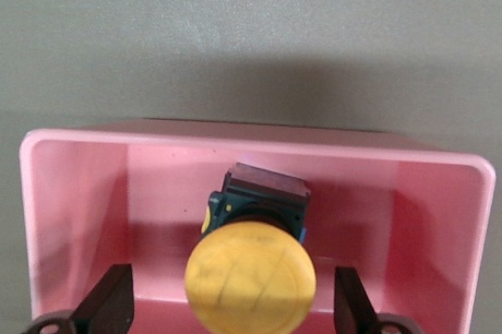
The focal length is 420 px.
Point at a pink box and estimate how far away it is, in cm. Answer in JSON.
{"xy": [117, 193], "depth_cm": 18.9}
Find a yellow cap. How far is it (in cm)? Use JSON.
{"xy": [251, 275], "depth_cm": 12.0}
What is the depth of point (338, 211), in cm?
20.2
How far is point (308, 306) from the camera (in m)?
0.123
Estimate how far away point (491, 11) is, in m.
0.186
